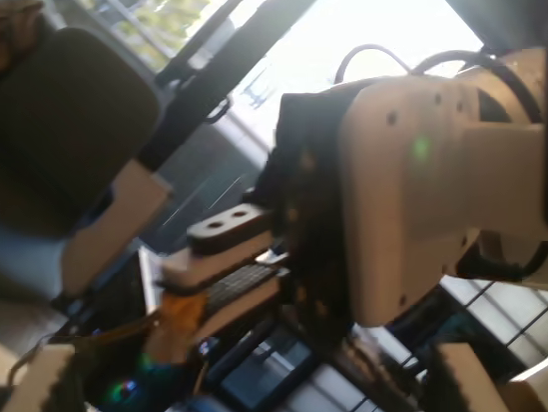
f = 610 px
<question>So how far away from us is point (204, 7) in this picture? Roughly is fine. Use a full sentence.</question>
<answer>From the viewpoint of this photo, point (204, 7) is 2.8 m away.</answer>
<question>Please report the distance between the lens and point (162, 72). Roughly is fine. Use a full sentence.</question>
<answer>The camera depth at point (162, 72) is 2.6 m.</answer>
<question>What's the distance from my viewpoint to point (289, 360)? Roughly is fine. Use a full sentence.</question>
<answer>Measured from the camera, point (289, 360) is 2.9 m away.</answer>
